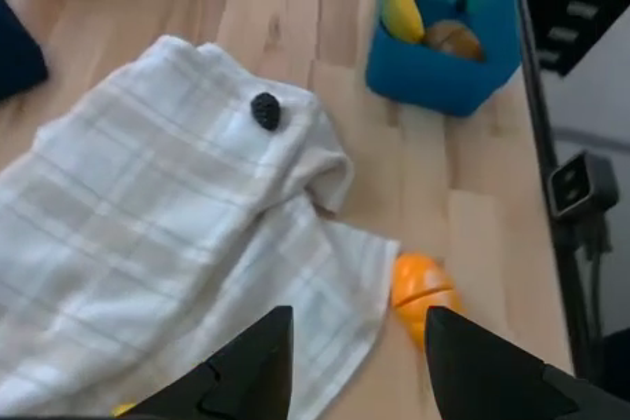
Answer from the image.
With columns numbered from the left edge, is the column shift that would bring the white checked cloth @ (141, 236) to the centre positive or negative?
Positive

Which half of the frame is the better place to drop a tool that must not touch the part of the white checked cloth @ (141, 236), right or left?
Right

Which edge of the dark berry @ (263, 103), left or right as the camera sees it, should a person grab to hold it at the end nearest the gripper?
Right

